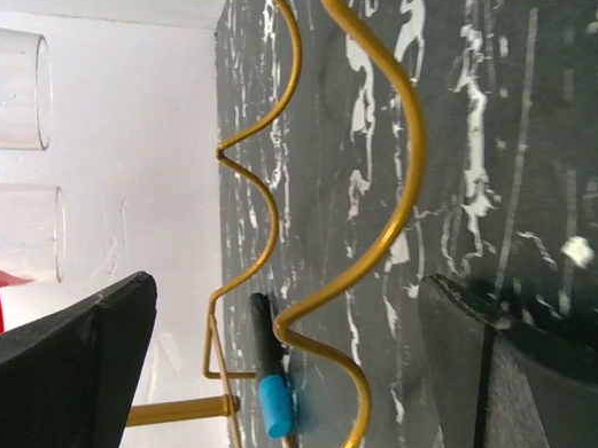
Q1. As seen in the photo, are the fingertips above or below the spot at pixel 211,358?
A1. above

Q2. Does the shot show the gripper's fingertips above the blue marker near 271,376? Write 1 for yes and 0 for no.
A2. 1

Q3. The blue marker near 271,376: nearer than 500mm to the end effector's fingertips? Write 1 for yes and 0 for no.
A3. 1

